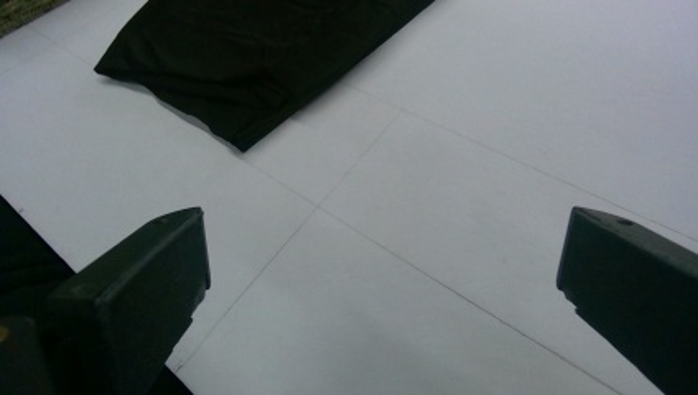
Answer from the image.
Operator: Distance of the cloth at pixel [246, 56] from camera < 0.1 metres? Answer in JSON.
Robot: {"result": false}
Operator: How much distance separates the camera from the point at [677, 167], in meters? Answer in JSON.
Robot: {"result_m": 0.21}
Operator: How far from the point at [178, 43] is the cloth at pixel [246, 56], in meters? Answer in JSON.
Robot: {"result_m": 0.06}
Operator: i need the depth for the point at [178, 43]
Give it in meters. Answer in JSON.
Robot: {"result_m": 0.28}
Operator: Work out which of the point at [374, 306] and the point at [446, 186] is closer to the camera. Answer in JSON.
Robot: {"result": "point at [374, 306]"}
